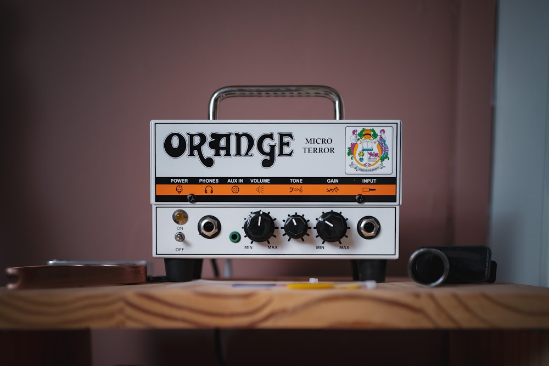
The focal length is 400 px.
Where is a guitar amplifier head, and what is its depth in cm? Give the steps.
Location: (275, 190)
Endpoints: (152, 187), (398, 190)
Apparent span = √((398 − 152)² + (190 − 187)²) = 246 px
Actual span ≈ 16.1 cm
Depth = focal length × actual span / apparent span = 400 × 16.1 / 246 = 26.2 cm
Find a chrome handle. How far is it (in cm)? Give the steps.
Location: (276, 93)
Endpoints: (211, 96), (340, 95)
Apparent span = √((340 − 211)² + (96 − 95)²) = 129 px
Actual span ≈ 9.6 cm
Depth = focal length × actual span / apparent span = 400 × 9.6 / 129 = 29.8 cm
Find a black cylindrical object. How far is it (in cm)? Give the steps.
Location: (452, 265)
Endpoints: (408, 266), (496, 264)
Apparent span = √((496 − 408)² + (266 − 264)²) = 88 px
Actual span ≈ 5.4 cm
Depth = focal length × actual span / apparent span = 400 × 5.4 / 88 = 24.5 cm
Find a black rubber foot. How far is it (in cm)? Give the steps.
Location: (182, 269)
Endpoints: (166, 269), (201, 269)
Apparent span = 201 − 166 = 35 px
Actual span ≈ 2.4 cm
Depth = focal length × actual span / apparent span = 400 × 2.4 / 35 = 27.4 cm
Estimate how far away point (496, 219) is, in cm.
36.1
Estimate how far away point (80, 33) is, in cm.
38.0
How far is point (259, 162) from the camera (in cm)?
26.3
